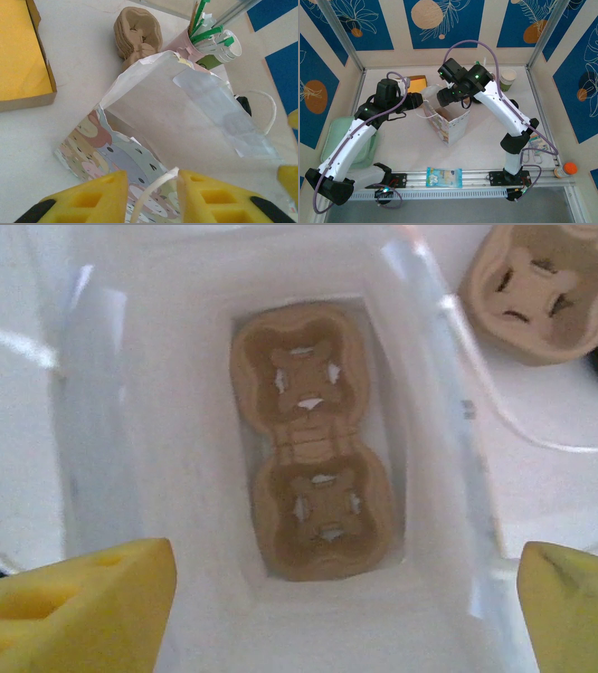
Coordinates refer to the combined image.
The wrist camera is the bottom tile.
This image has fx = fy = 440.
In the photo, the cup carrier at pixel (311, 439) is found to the left of the gripper.
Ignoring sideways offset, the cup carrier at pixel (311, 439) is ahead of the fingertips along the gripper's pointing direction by 23.1 centimeters.
